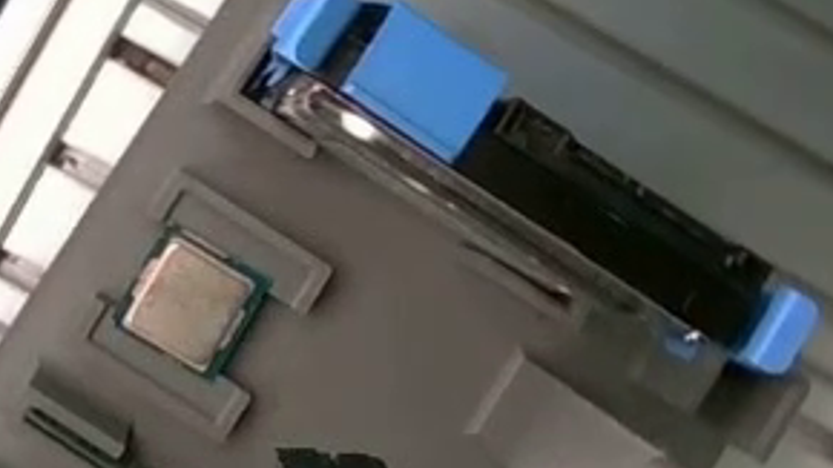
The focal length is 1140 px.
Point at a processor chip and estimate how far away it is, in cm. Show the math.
Location: (196, 302)
Edge pixels: (163, 352), (218, 254)
Size in the image = sqrt((218 - 163)^2 + (352 - 254)^2) = 112 px
Real size: about 3.5 cm
Depth = focal length * real size / size in the image = 1140 * 3.5 / 112 = 35.6 cm
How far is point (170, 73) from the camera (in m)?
0.38
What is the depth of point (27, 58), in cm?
37.4
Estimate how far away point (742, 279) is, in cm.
22.2
